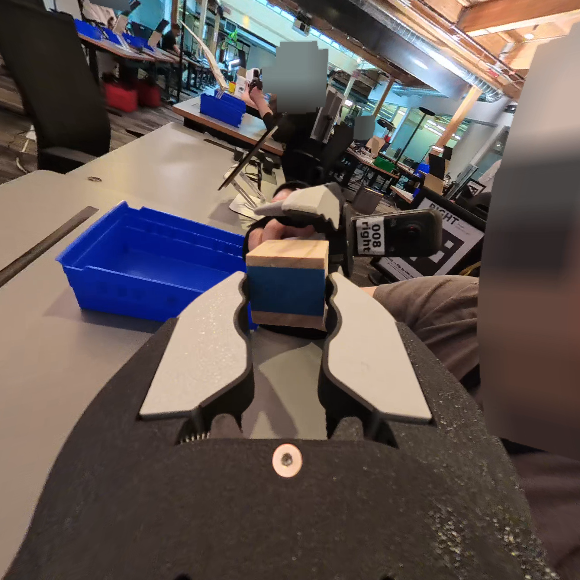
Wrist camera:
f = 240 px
I'd like the distance from the camera to point (x=289, y=450).
Options: 0.03 meters | 0.02 meters | 0.05 meters | 0.01 meters
=> 0.05 meters
Based on this photo, what's the distance between point (x=267, y=414) and point (x=289, y=450)?
Options: 0.23 meters | 0.36 meters
=> 0.36 meters
Give me the depth of point (x=144, y=366).
Options: 0.04 meters | 0.07 meters
=> 0.07 meters
Guess how far point (x=151, y=97) is from the lens.
Options: 4.15 meters | 5.92 meters
=> 4.15 meters
How long would a straight line from point (x=264, y=108) to point (x=555, y=564) be?
Options: 2.65 meters | 4.71 meters
=> 2.65 meters
Find the depth of point (x=555, y=564).
Options: 0.40 meters | 0.10 meters | 0.05 meters | 0.20 meters
=> 0.20 meters
